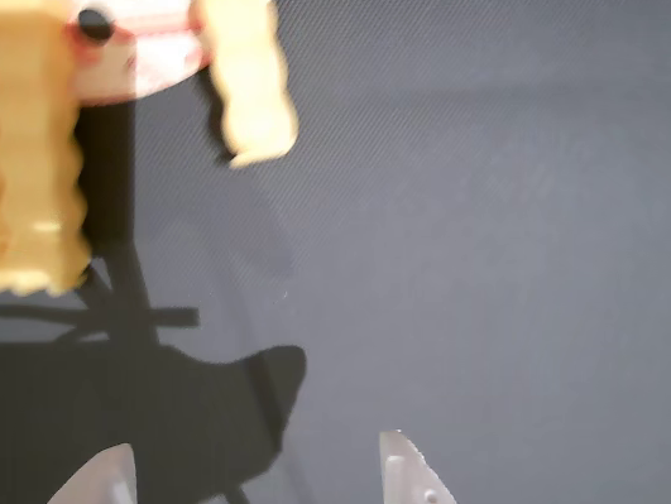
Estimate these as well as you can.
<question>Check whether the distance from the camera to the spot at pixel 391,315 is below 280 mm. Write 1 for yes and 0 for no.</question>
<answer>1</answer>
<question>Quick one: depth of the spot at pixel 180,23?</question>
<answer>135 mm</answer>
<question>What margin of depth does the spot at pixel 508,258 have over the spot at pixel 22,96?</question>
<answer>37 mm</answer>
<question>What's the straight distance from the spot at pixel 508,258 over to the spot at pixel 22,96?</question>
<answer>112 mm</answer>
